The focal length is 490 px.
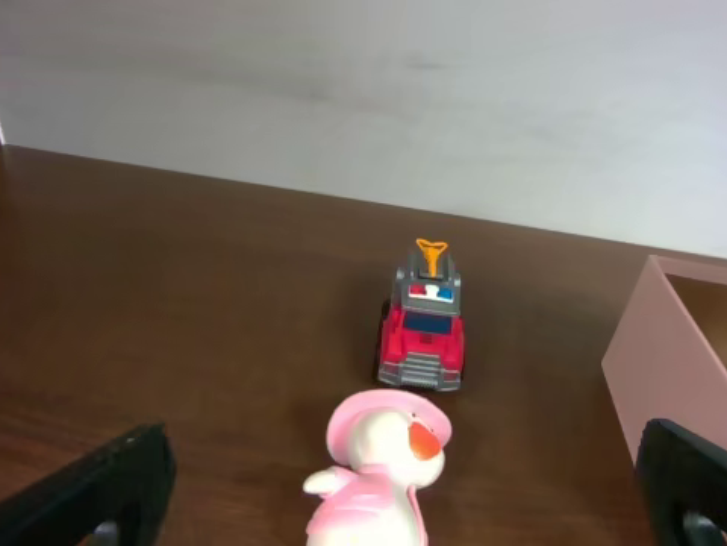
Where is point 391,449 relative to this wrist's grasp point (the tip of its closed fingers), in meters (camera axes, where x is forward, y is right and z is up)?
(0.140, 0.006, -0.051)

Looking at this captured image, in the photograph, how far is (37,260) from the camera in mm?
445

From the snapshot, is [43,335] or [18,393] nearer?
[18,393]

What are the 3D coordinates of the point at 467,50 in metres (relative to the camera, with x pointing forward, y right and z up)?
(0.520, 0.112, 0.239)

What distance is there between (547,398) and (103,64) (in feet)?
1.975

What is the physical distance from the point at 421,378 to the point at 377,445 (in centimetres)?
9.3

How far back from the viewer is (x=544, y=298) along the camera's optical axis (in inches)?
18.11

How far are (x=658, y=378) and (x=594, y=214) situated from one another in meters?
0.345

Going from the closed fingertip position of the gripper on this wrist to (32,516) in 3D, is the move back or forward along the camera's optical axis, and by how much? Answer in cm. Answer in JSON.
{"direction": "back", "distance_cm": 3.0}

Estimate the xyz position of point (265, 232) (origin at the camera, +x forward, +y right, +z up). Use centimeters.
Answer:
(52.5, -10.0, 4.2)

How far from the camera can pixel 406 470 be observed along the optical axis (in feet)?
0.766

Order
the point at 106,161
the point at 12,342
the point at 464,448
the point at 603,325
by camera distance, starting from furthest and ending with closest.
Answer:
the point at 106,161
the point at 603,325
the point at 12,342
the point at 464,448

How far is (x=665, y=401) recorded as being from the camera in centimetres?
26.9

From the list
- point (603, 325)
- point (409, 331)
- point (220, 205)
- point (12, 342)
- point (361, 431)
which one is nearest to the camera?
point (361, 431)

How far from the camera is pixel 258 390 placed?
33.0 cm

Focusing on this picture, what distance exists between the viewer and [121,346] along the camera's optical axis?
357 millimetres

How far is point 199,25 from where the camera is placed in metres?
0.556

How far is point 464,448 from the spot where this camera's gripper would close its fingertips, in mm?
224

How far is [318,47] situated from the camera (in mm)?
546

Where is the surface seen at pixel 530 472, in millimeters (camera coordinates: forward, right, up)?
(286, 101, -120)

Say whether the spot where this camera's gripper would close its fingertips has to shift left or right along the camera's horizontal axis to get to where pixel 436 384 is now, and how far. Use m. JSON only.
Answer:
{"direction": "right", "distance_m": 0.041}

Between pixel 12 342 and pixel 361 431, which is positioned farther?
pixel 12 342

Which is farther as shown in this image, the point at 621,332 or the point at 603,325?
the point at 603,325

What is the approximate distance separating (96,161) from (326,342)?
0.455 metres

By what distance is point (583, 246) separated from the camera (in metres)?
0.567

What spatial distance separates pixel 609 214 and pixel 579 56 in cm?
19.1

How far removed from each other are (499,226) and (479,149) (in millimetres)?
96
